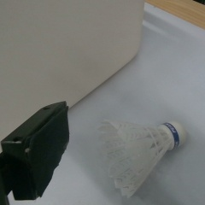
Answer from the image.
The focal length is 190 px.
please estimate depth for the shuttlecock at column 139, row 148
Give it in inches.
Approx. 5 in.

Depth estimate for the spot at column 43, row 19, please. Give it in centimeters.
Approx. 12 cm.

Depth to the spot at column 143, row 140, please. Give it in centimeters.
Approx. 14 cm.

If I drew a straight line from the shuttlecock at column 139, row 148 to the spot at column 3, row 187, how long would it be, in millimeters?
Approx. 101 mm.

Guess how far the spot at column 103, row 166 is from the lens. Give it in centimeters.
Approx. 18 cm.

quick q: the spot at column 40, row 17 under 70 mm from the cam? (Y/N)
N.

